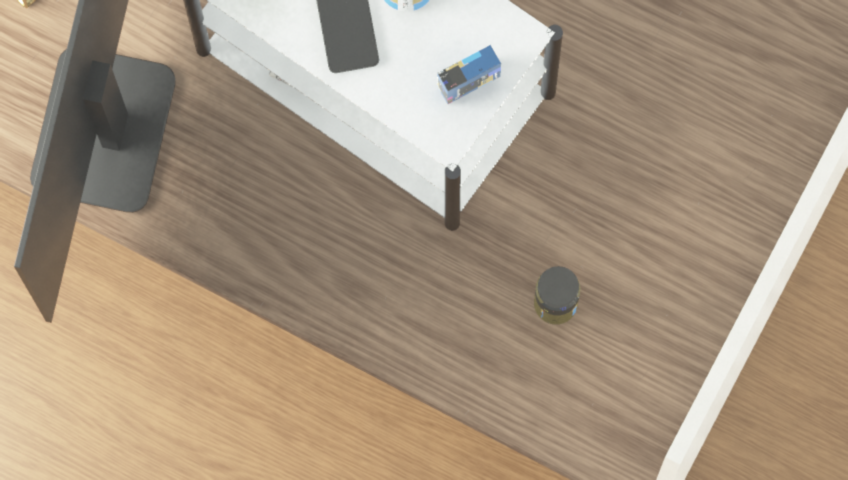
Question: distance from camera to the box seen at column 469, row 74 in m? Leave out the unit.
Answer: 4.60

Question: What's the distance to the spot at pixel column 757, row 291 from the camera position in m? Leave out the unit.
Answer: 4.34

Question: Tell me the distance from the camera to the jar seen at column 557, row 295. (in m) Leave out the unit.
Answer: 4.80

